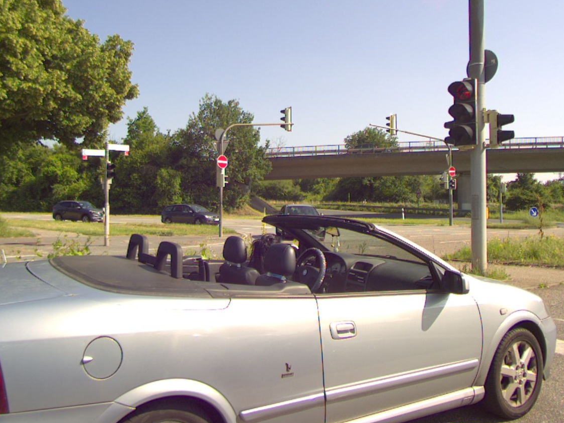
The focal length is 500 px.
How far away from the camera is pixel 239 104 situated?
51342mm

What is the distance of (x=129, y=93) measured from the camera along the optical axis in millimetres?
22047

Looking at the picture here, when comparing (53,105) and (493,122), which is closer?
(493,122)

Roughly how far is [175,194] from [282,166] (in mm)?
16324

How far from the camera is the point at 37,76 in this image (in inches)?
680

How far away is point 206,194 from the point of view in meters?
47.9

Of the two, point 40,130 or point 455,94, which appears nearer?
point 455,94

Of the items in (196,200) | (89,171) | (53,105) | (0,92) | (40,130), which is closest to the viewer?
(0,92)

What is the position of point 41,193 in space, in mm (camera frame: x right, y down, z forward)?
(-27059, -1882, 53341)

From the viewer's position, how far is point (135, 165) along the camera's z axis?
48.6 meters

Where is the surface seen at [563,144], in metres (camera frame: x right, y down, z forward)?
(28.28, -6.60, 52.76)

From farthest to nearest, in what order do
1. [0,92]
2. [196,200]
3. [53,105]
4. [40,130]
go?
[196,200], [40,130], [53,105], [0,92]

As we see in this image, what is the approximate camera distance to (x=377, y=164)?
2273 inches

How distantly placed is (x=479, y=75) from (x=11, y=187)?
57.5 metres

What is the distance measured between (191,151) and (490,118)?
44.5 metres

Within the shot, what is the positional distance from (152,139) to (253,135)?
1106cm

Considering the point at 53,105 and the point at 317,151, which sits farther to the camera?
the point at 317,151

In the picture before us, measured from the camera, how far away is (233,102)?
51.7 metres

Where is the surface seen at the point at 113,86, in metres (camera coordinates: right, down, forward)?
(-7.42, -5.31, 21.01)

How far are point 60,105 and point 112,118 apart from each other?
126 inches

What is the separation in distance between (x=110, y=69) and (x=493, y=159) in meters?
47.1

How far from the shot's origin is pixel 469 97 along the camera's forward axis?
885 centimetres

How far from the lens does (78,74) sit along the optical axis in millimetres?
18573
